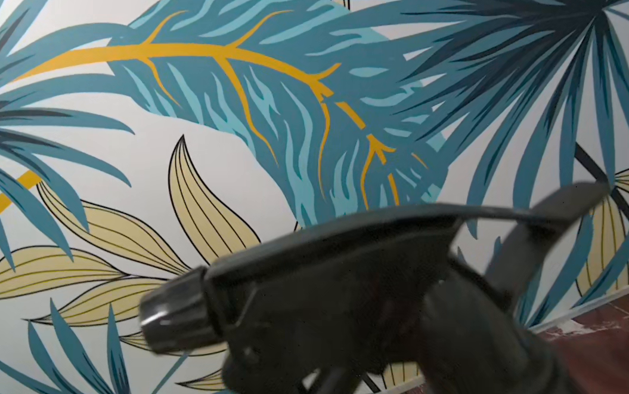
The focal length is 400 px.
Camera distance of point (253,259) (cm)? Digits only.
7.9

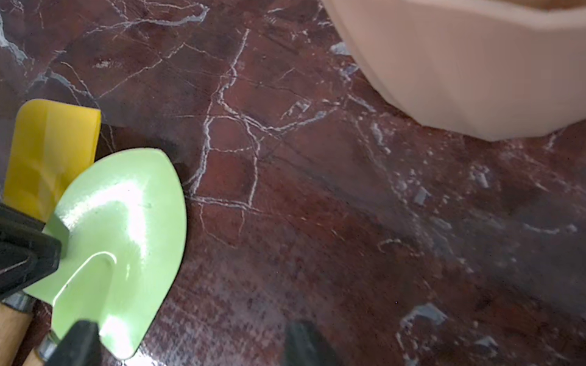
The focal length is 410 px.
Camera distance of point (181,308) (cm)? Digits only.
20.9

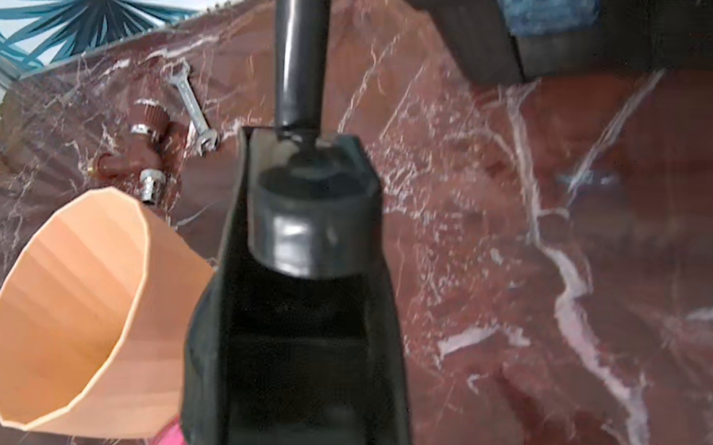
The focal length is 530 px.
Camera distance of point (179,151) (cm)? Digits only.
51.3

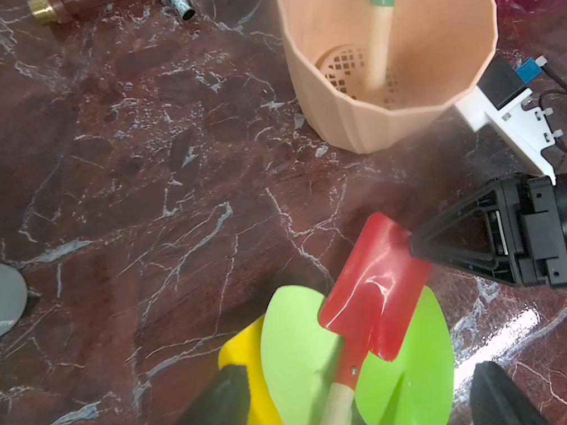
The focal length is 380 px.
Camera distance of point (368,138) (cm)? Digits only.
25.4

